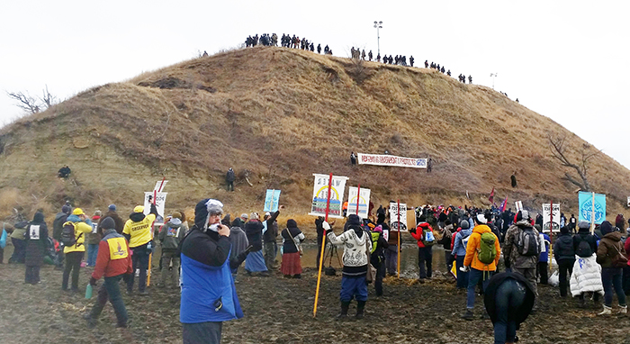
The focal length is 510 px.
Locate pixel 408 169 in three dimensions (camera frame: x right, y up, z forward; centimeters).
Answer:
(844, 20, 4650)

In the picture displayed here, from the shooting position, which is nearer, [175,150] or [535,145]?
[175,150]

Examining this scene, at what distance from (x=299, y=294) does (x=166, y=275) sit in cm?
321

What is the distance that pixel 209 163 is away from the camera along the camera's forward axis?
127ft

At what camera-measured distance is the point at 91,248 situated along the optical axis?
15.5 m

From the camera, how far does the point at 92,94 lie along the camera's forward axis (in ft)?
138

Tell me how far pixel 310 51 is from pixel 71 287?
53.8 meters

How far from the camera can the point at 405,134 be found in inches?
2066

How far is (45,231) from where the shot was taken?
1230cm

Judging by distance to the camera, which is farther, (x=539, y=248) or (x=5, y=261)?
(x=5, y=261)

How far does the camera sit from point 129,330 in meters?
8.14

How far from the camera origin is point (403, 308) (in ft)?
34.4

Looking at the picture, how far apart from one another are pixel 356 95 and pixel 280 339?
165ft

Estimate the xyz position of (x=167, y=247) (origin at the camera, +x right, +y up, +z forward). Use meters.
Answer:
(-3.41, -1.74, 11.91)

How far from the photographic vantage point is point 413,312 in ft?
33.3

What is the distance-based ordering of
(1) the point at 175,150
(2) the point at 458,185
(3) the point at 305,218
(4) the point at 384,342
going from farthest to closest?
(2) the point at 458,185
(1) the point at 175,150
(3) the point at 305,218
(4) the point at 384,342

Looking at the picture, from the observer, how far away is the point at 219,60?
2327 inches

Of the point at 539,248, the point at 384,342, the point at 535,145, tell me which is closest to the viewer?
the point at 384,342

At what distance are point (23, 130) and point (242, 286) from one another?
3161cm

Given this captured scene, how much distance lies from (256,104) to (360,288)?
41.3 metres

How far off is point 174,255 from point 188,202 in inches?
910

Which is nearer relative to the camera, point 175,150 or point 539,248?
point 539,248

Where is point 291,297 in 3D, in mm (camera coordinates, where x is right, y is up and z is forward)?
(-544, -2863, 11703)
